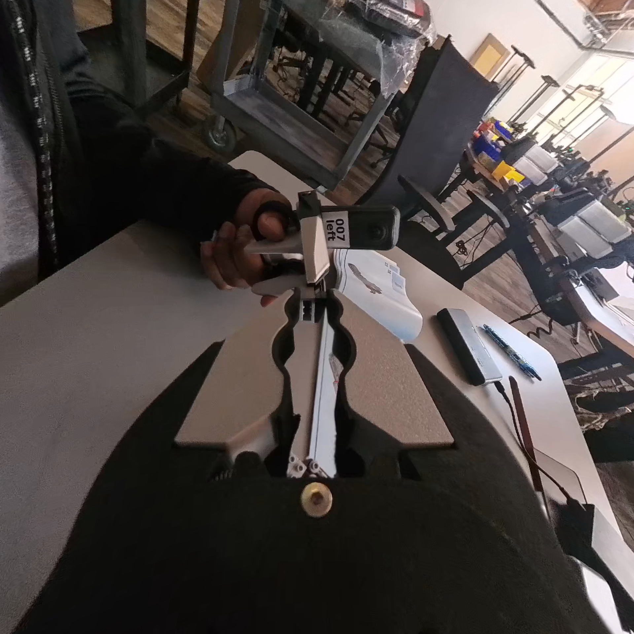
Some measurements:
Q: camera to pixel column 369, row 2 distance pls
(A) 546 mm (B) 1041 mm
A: B
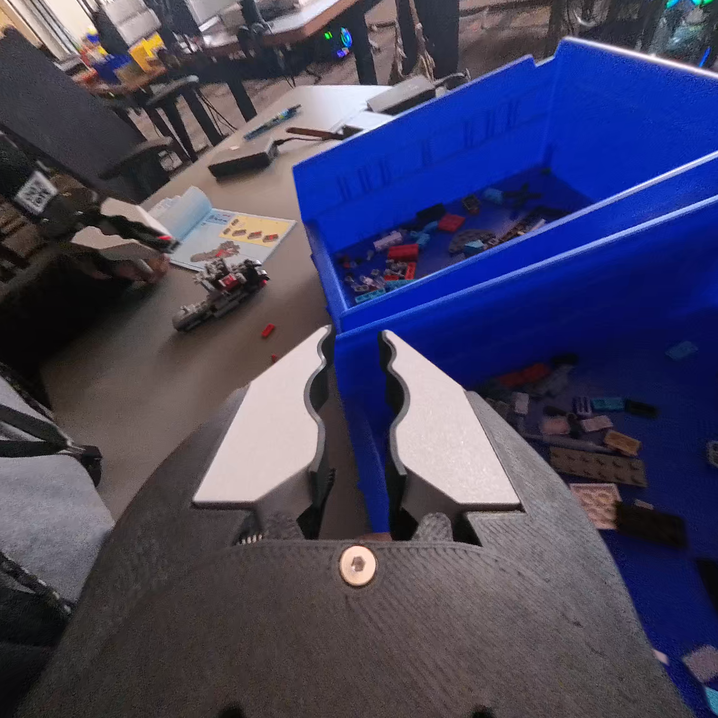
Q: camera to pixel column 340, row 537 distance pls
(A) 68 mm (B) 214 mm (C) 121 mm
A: B
